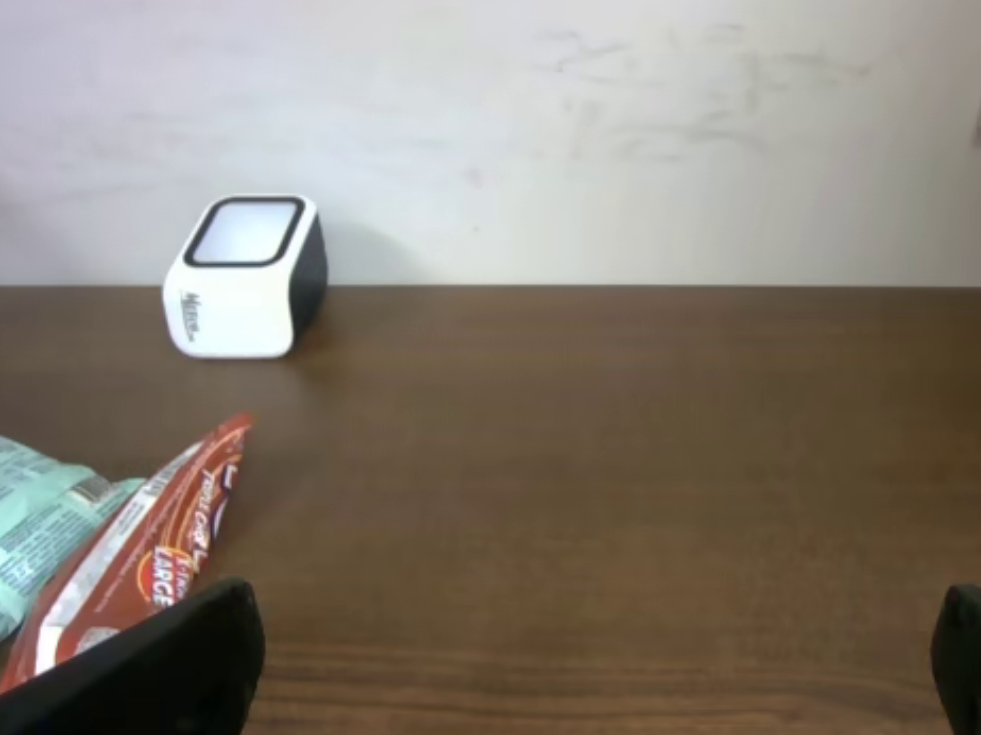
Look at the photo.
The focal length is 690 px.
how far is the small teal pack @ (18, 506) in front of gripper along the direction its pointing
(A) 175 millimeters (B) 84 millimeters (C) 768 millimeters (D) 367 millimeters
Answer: A
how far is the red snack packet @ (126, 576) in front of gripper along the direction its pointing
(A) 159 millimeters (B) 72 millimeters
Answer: A
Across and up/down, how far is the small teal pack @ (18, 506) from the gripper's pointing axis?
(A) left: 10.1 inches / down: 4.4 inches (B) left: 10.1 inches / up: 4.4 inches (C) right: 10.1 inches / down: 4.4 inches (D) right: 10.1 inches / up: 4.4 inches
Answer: A
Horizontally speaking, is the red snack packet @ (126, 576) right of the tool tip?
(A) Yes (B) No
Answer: B
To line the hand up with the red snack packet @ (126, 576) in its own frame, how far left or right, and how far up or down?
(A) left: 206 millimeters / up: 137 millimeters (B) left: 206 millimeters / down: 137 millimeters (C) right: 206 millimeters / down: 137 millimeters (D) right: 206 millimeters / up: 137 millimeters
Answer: B
